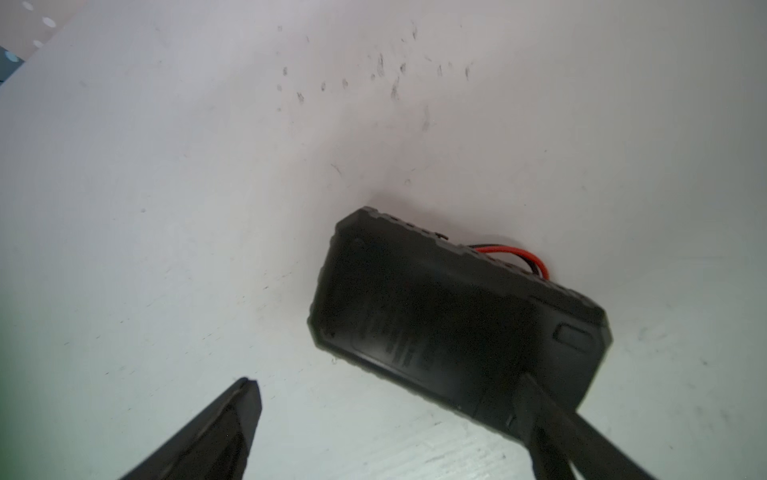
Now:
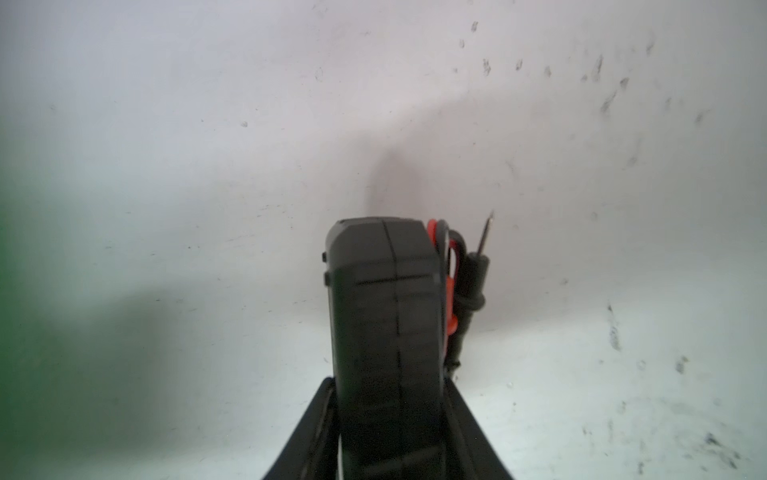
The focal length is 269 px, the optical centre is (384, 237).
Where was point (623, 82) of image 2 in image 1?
[403, 66]
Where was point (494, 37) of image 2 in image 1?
[300, 73]
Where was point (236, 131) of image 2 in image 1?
[136, 219]
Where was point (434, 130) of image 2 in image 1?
[273, 162]
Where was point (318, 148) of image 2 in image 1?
[194, 210]
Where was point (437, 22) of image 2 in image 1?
[258, 79]
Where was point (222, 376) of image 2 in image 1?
[161, 422]
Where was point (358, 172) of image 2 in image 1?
[226, 217]
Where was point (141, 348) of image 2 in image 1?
[100, 419]
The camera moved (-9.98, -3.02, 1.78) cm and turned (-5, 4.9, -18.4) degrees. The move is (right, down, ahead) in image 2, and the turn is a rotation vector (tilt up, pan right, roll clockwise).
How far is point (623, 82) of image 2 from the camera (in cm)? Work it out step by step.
In image 1: (403, 66)
Lens distortion: small, but non-square pixels can throw off triangulation
Depth by eye ≈ 14.7 cm
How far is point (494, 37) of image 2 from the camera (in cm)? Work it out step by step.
In image 1: (300, 73)
Lens distortion: small, but non-square pixels can throw off triangulation
Depth by eye ≈ 15.7 cm
